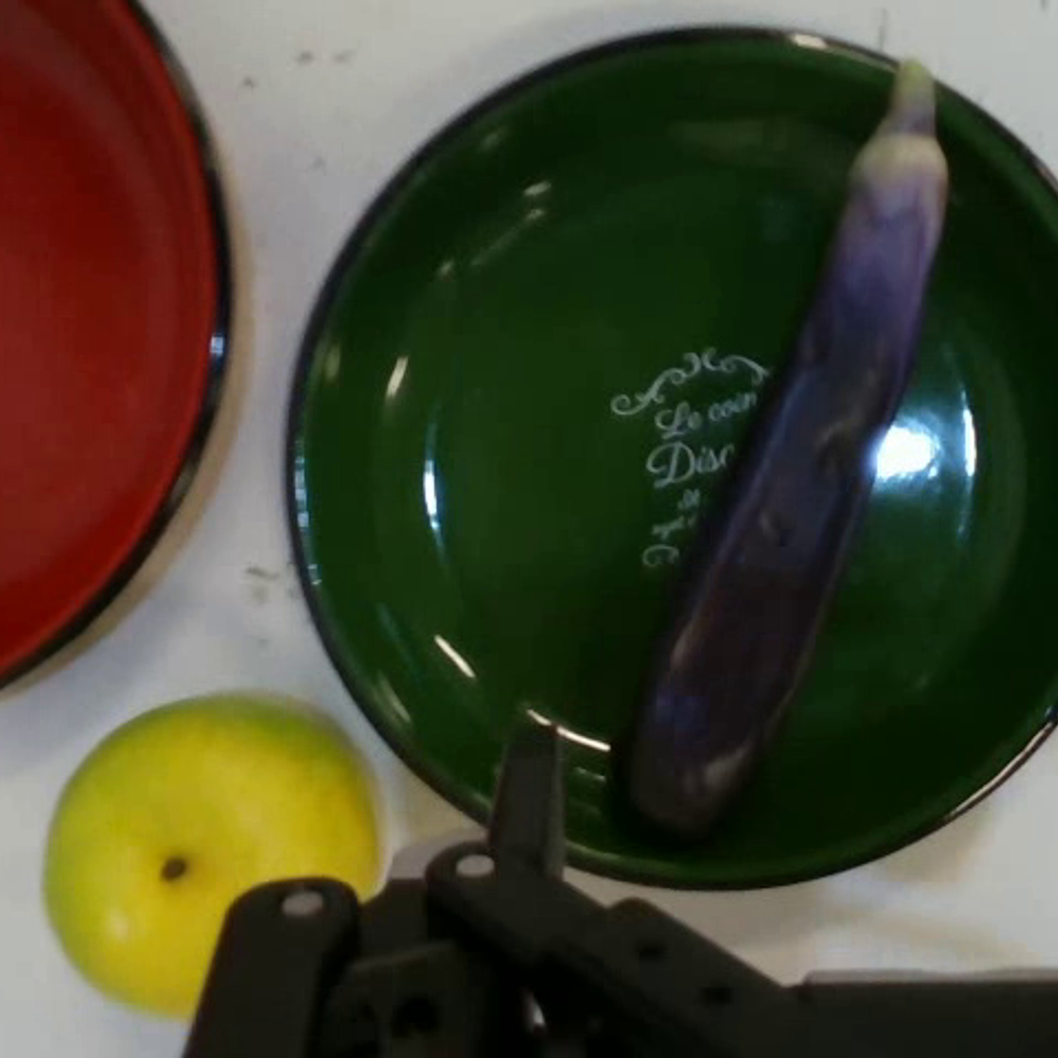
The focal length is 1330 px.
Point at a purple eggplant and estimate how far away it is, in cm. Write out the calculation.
Pixel: (792, 488)
Endpoints: (670, 832), (934, 102)
Size in the image = sqrt((934 - 670)^2 + (832 - 102)^2) = 776 px
Physical size ≈ 19.7 cm
Distance from the camera = focal length * physical size / size in the image = 1330 * 19.7 / 776 = 33.8 cm
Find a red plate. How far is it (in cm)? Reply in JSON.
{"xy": [31, 331], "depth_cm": 39.6}
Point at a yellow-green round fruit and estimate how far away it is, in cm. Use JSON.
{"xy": [210, 843], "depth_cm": 32.7}
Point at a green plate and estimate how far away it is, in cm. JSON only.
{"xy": [497, 463], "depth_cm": 38.3}
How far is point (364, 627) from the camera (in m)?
0.368
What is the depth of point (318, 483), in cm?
36.7
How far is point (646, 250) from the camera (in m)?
0.378
